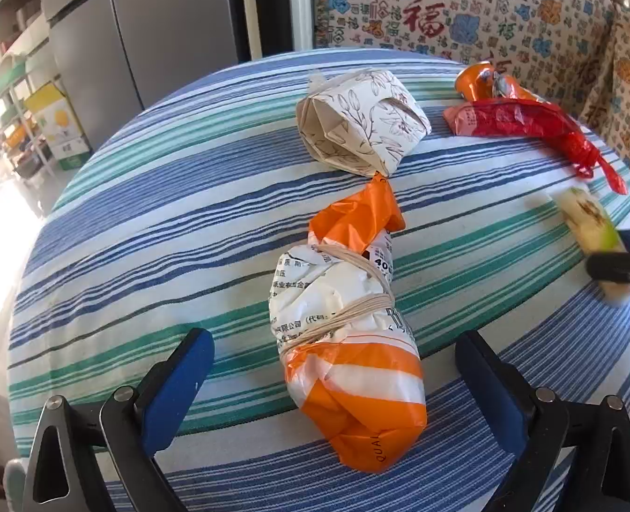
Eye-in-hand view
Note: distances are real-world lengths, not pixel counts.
Input: How far is point column 249, row 280 away from point column 111, row 274? Round it.
Output: 3 inches
Input: What depth would a depth sensor at the camera report for point column 306, row 112? Round it.
Output: 6 inches
Input: From this vantage point, how far off is point column 111, row 274? Round it.
Output: 5 inches
Input: quick check: point column 129, row 100 or point column 136, row 257 closer to cam?
Output: point column 136, row 257
